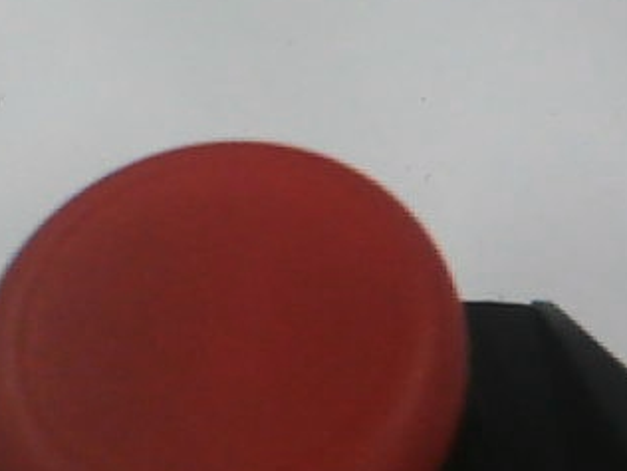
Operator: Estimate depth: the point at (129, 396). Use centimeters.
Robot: It's 7.6 centimeters away.
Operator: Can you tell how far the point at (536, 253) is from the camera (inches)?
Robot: Close to 6.5 inches.
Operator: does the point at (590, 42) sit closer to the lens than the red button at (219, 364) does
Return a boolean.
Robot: false
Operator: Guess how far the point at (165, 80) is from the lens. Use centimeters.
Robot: It's about 18.9 centimeters away.
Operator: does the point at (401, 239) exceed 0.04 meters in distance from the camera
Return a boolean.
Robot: true
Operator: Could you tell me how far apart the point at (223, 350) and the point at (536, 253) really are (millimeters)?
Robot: It's about 97 millimeters.
